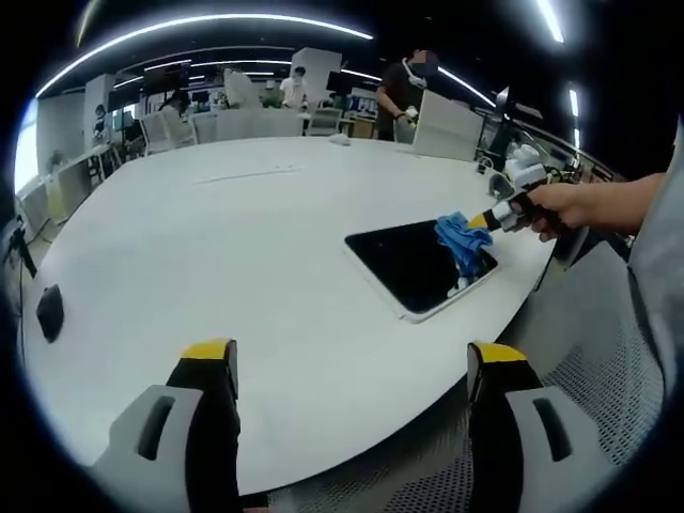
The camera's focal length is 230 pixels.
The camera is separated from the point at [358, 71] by 143 inches.
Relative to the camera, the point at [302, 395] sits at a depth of 6 inches.
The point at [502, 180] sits 28 inches from the camera.
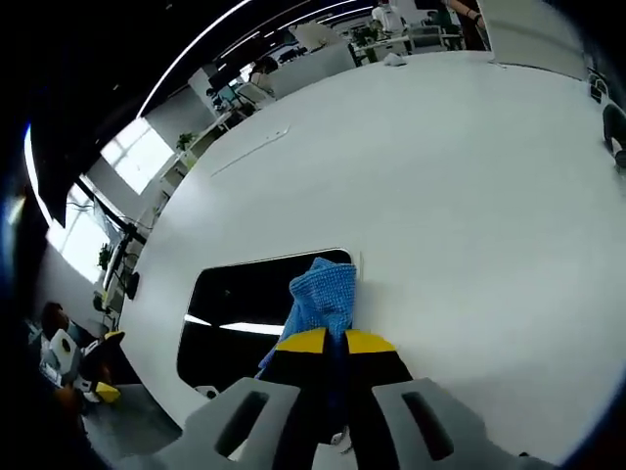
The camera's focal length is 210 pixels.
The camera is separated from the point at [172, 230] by 18 inches.
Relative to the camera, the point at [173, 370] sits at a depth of 7 inches.
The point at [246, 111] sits 125 inches from the camera.
